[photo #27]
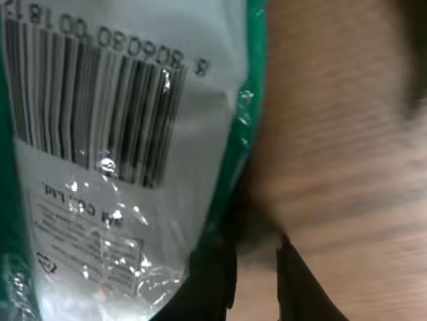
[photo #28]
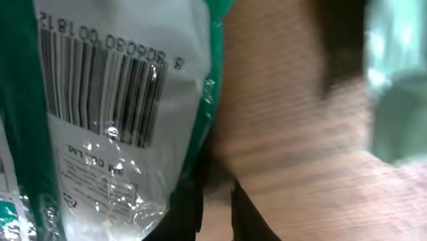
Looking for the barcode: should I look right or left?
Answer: Left.
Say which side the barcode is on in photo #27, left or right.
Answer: Left.
